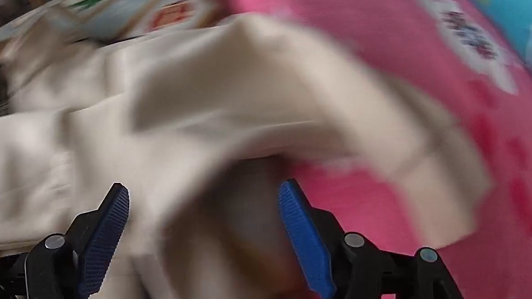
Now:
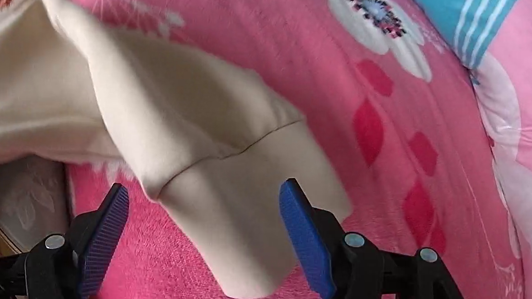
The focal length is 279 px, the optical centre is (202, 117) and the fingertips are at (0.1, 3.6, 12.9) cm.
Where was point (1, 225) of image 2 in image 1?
[236, 222]
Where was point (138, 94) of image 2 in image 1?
[385, 100]
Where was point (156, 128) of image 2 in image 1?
[402, 127]
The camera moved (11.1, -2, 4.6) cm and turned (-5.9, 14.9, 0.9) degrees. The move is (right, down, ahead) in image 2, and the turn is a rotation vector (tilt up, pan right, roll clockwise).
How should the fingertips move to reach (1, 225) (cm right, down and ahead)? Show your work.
Same point in image 1: (236, 222)
Lens distortion: too large to triangulate
Depth ≈ 14.1 cm
Right of the camera ≈ -13.5 cm
Down from the camera ≈ 7.3 cm
From the fingertips = (right, down, depth) − fingertips = (-13.5, 7.3, 14.1) − (0.1, 3.6, 12.9) = (-13.6, 3.7, 1.2) cm
Between the fingers? no
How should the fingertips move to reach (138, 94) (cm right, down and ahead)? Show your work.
Same point in image 1: (385, 100)
Lens distortion: too large to triangulate
Depth ≈ 14.2 cm
Right of the camera = (x − centre x) × depth ÷ focal length = (138 − 202) × 14.2 ÷ 279 = -3.3 cm
Down from the camera = (y − centre y) × depth ÷ focal length = (94 − 117) × 14.2 ÷ 279 = -1.2 cm
From the fingertips = (right, down, depth) − fingertips = (-3.3, -1.2, 14.2) − (0.1, 3.6, 12.9) = (-3.4, -4.8, 1.3) cm
Between the fingers? no
